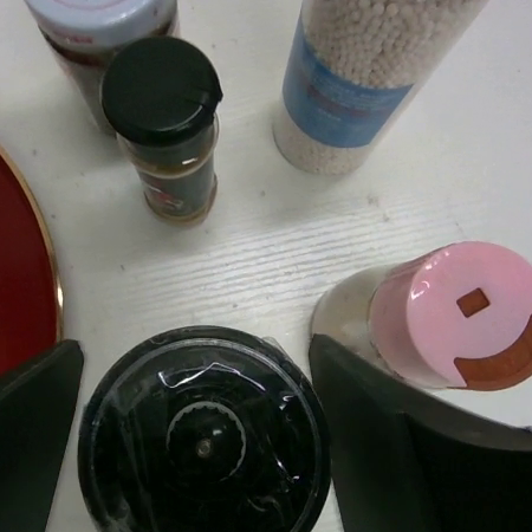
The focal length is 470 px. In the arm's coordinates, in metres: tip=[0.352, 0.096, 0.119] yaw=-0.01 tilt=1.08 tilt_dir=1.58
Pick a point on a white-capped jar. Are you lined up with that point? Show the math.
White-capped jar: at (85, 32)
Spot straight below the gripper: (194, 348)
Offset right in the picture: about -0.041 m
Offset up in the picture: about 0.120 m
Picture right, in the arm's axes = (cos(yaw), sin(yaw)) = (cos(-0.01), sin(-0.01)) = (1.000, -0.010)
Picture up, in the arm's axes = (-sin(yaw), cos(yaw)) = (0.010, 1.000)
Move = offset right * picture right + offset up * picture up = -0.041 * (1.000, -0.010) + 0.120 * (0.010, 1.000) = (-0.040, 0.120) m
Goal = tip + move = (0.352, 0.096) + (-0.040, 0.120) = (0.312, 0.216) m
Length of the move = sqrt((-0.040)^2 + 0.120^2) = 0.126 m
Lined up (within 0.02 m)? 0.126 >= 0.02, so no
